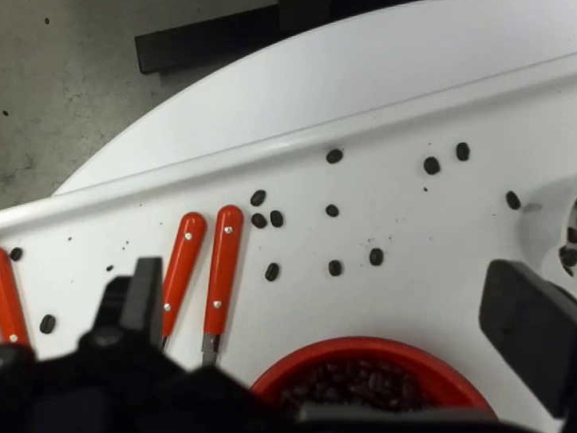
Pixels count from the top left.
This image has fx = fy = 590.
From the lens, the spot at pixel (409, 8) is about 0.396m away.
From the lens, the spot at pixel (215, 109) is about 0.398m away.
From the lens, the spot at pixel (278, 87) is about 0.398m away.
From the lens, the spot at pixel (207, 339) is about 0.385m away.
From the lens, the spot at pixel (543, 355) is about 0.142m away.
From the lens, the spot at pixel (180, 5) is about 1.124m away.
